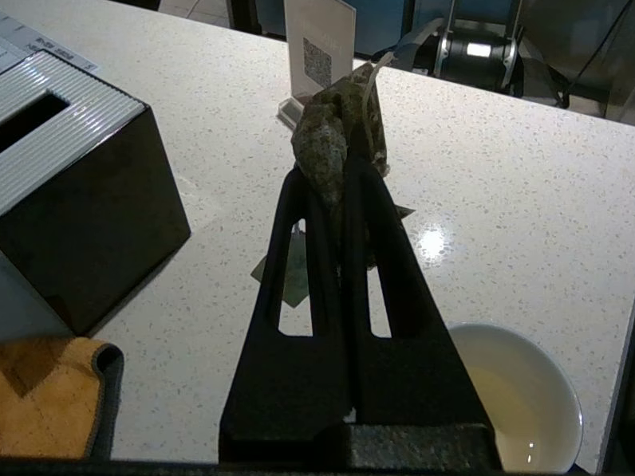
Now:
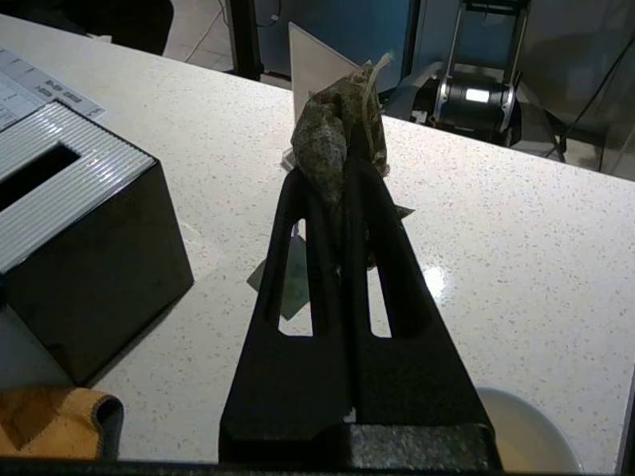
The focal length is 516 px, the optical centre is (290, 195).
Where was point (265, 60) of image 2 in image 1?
[262, 19]
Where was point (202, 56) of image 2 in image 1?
[198, 17]
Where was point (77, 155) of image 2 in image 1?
[66, 103]
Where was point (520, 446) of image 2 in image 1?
[518, 386]
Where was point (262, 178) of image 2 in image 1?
[258, 131]
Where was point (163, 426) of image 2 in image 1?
[163, 373]
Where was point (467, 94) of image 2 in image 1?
[468, 49]
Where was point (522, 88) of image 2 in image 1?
[525, 43]
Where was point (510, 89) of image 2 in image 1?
[512, 43]
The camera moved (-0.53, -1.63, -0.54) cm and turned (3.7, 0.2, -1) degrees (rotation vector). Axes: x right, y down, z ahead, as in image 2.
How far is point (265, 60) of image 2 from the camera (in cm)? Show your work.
In image 1: (262, 19)
Lens distortion: small
Without the rotation = (262, 19) rotated by (-3.7, -0.2, 1) degrees = (263, 55)
Disparity in y = 55 − 60 = -5 px, too small to triangulate
Estimated depth ≈ 200.4 cm
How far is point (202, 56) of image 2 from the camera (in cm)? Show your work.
In image 1: (198, 17)
Lens distortion: small
Without the rotation = (198, 17) rotated by (-3.7, -0.2, 1) degrees = (201, 52)
Disparity in y = 52 − 56 = -4 px, too small to triangulate
Estimated depth ≈ 209.7 cm
